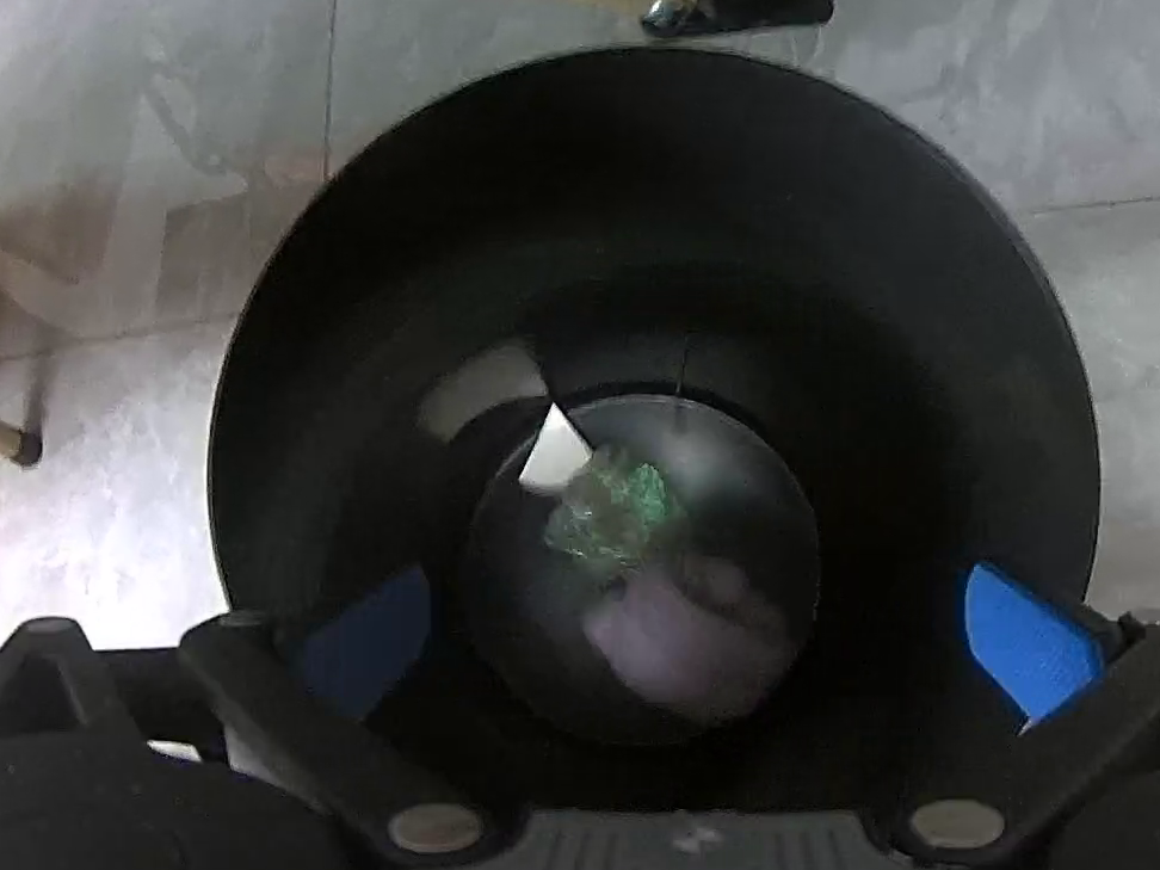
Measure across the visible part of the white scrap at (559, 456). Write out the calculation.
Actual size ≈ 3.7 cm
Endpoints: (544, 494), (572, 428)
Size in pixels = √((572 − 544)² + (494 − 428)²) = 72 px
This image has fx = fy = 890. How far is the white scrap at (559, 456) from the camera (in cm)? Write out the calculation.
Distance = focal length × actual size / size in pixels = 890 × 3.7 / 72 = 45.7 cm
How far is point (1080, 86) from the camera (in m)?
0.599
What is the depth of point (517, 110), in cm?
24.1
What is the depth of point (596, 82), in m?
0.242
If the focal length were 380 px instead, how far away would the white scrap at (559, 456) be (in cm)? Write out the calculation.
Distance = focal length × actual size / size in pixels = 380 × 3.7 / 72 = 19.5 cm
